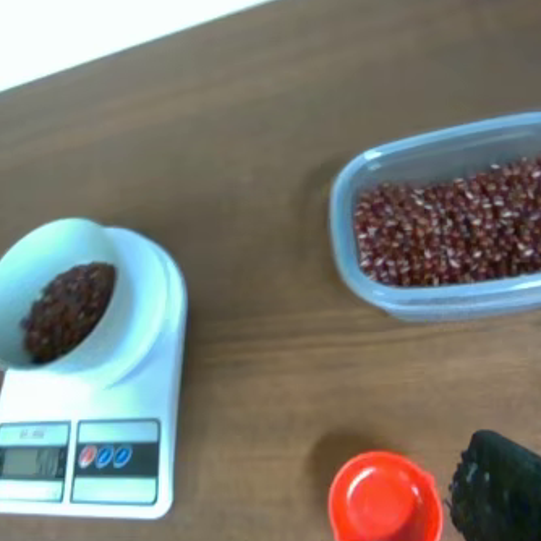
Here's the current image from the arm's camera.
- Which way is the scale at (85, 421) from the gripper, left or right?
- left
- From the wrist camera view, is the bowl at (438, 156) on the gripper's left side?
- no
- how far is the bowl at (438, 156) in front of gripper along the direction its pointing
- 26.6 cm
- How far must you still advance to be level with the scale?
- 22.7 cm
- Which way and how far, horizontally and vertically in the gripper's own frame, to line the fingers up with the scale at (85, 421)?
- left by 9.5 cm and down by 19.6 cm
